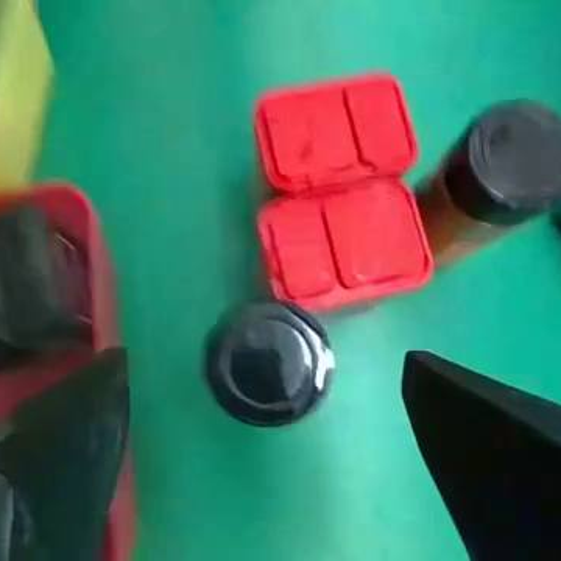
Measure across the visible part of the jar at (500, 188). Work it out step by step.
True size ≈ 4.1 cm
Opposite edges: (467, 129), (519, 223)
Size in the image = sqrt((519 - 467)^2 + (223 - 129)^2) = 107 px
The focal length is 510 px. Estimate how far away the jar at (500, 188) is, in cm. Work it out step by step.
Distance = focal length * true size / size in the image = 510 * 4.1 / 107 = 19.5 cm
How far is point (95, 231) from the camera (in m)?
0.234
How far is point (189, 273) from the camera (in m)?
0.290
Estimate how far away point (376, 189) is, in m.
0.209
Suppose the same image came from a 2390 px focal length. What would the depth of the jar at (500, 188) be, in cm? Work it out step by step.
Distance = focal length * true size / size in the image = 2390 * 4.1 / 107 = 91.6 cm
